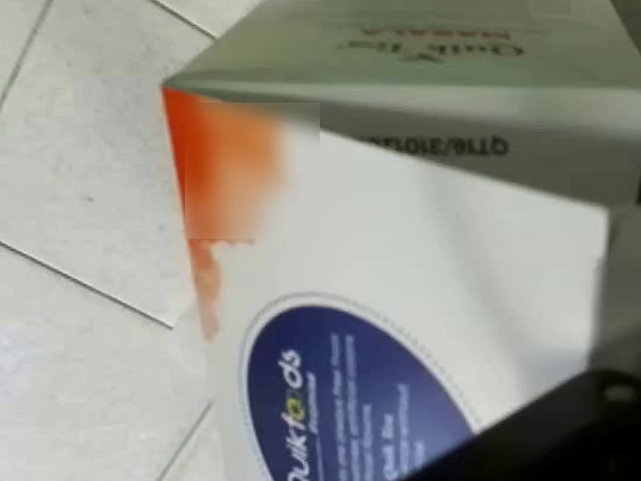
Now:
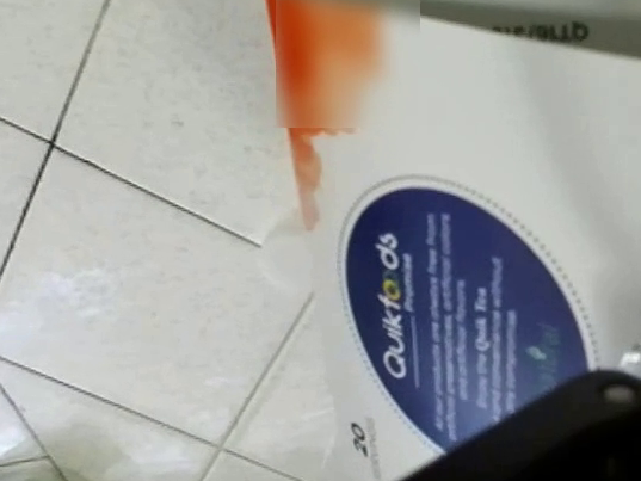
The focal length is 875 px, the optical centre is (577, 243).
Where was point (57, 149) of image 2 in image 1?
out of view
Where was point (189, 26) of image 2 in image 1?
[103, 100]
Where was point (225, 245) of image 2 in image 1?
[133, 325]
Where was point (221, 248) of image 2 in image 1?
[129, 329]
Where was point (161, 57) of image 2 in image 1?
[72, 131]
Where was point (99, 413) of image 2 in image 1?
out of view
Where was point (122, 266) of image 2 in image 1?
[20, 345]
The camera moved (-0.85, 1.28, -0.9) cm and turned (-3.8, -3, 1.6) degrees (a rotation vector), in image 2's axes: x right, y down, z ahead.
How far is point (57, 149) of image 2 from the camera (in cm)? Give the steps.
Match in image 1: out of view, so can't triangulate
Depth ≈ 32.4 cm
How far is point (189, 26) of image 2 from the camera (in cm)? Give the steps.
Match in image 1: (103, 100)
Lens distortion: small
Corrected for the turn = (103, 100) rotated by (3.8, 3, -1.6) degrees = (151, 57)
Disparity in x = 151 - 189 = -38 px
Pixels from centre = 151 - 577 = -426 px
Depth = (focal length · move right - pixels from centre · move ahead) / disparity = (875 · (-0.85) - (-426) · (-0.9)) / (-38) = (-743.75 - 383.4) / (-38) = -1127.15 / (-38) = 29.7 cm
